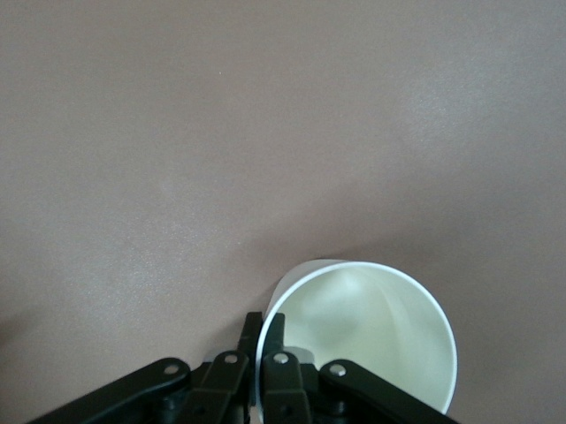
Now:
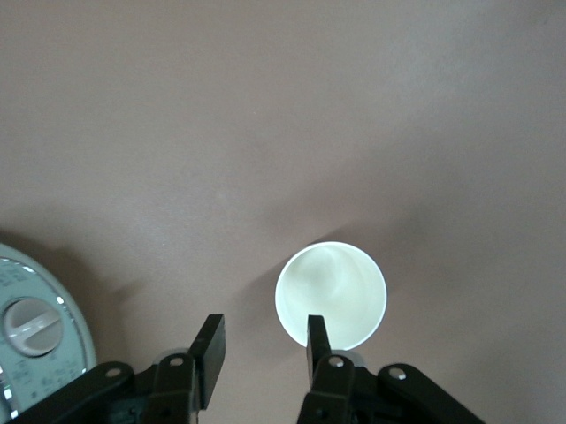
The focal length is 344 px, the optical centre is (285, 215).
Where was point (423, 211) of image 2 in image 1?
[464, 220]
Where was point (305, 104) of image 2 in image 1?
[295, 65]
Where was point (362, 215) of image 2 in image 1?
[374, 223]
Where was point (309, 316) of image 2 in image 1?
moved
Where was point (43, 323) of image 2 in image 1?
out of view
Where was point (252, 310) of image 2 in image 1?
hidden
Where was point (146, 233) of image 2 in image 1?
[52, 239]
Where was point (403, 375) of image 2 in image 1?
on the gripper
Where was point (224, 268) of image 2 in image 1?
[165, 297]
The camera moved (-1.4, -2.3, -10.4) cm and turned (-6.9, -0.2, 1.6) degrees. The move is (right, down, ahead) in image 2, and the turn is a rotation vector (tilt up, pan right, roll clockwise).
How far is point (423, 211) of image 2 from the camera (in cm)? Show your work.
Same point in image 1: (464, 220)
Lens distortion: small
Without the rotation = (464, 220) rotated by (6.9, 0.2, -1.6) degrees = (466, 173)
Parallax in x = 466 - 423 = 43 px
Pixels from centre = 466 - 285 = 181 px
Depth = (focal length * move right - pixels from centre * move ahead) / parallax = (344 * (-1.4) - 181 * (-10.4)) / 43 = (-481.6 - (-1882.4)) / 43 = 1400.8 / 43 = 32.6 cm
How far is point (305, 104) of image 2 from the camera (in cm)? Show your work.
Same point in image 1: (295, 65)
Lens distortion: small
Without the rotation = (295, 65) rotated by (6.9, 0.2, -1.6) degrees = (292, 12)
Parallax in y = 12 - 104 = -92 px
Pixels from centre = 12 - 215 = -203 px
Depth = (focal length * move down - pixels from centre * move ahead) / parallax = (344 * (-2.3) - (-203) * (-10.4)) / (-92) = (-791.2 - 2111.2) / (-92) = -2902.4 / (-92) = 31.5 cm
